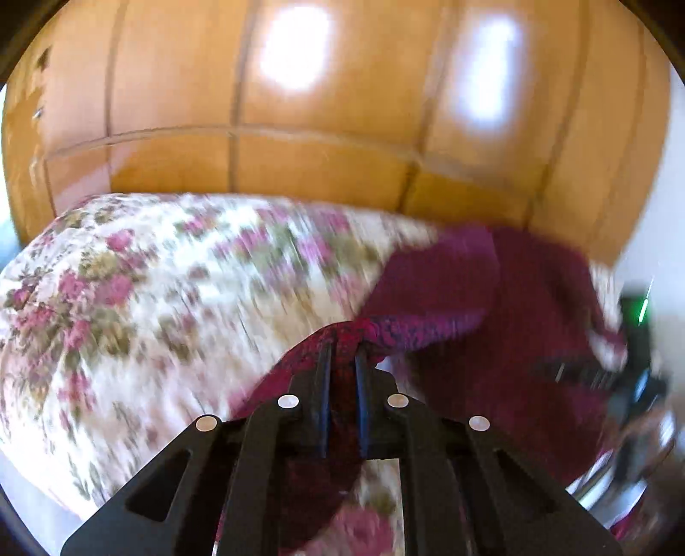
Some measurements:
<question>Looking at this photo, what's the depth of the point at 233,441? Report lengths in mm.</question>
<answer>63</answer>
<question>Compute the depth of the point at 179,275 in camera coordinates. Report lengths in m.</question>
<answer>0.256</answer>
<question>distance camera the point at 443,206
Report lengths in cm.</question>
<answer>57.4</answer>
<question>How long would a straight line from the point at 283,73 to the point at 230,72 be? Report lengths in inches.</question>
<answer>4.4</answer>
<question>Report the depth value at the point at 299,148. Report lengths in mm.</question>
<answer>484</answer>
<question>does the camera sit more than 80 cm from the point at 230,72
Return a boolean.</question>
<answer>false</answer>
